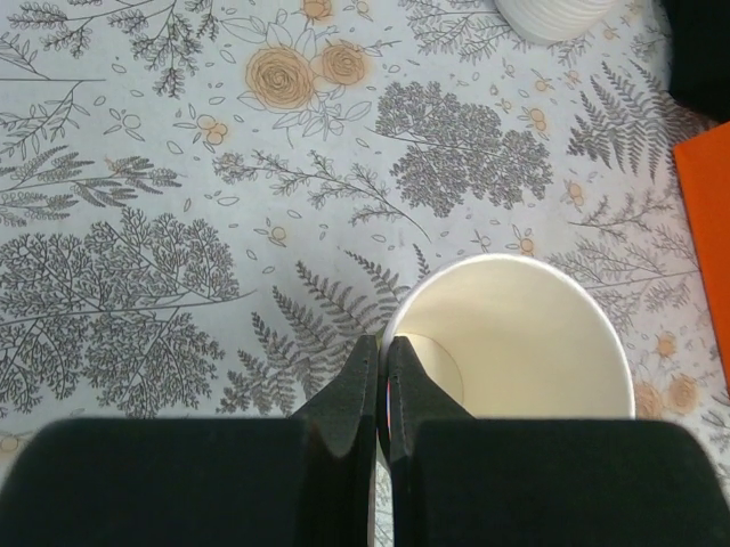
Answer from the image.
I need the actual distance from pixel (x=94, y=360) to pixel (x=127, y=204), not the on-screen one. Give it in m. Straight-line distance, pixel (x=94, y=360) to pixel (x=127, y=204): 0.079 m.
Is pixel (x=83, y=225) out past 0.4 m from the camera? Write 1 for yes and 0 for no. 0
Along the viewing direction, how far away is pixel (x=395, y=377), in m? In this image, the depth of pixel (x=395, y=377) is roughly 0.106 m.
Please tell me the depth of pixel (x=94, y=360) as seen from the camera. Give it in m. The distance between the lens and pixel (x=94, y=360) is 0.243 m.
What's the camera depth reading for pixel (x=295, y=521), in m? The depth of pixel (x=295, y=521) is 0.034 m.
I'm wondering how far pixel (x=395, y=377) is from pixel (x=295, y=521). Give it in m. The distance of pixel (x=295, y=521) from pixel (x=395, y=377) is about 0.072 m.
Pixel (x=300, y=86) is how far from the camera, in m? The distance from the camera to pixel (x=300, y=86) is 0.294 m.
